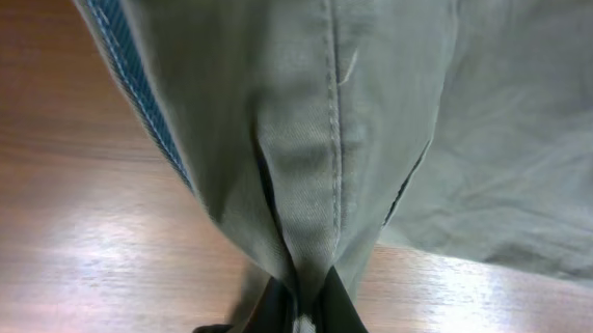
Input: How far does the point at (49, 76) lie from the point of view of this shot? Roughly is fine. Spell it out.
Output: Twenty-nine centimetres
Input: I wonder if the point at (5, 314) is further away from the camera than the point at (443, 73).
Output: Yes
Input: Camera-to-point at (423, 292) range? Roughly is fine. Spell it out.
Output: Thirty-five centimetres
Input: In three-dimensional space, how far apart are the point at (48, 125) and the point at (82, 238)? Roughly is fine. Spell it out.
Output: Twelve centimetres
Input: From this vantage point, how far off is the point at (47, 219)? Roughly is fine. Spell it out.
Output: Thirty-four centimetres
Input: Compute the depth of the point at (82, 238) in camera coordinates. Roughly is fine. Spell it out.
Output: Thirty-five centimetres
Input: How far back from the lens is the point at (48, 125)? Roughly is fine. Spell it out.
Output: Thirty centimetres
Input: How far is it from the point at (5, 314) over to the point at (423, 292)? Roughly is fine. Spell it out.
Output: Forty-six centimetres
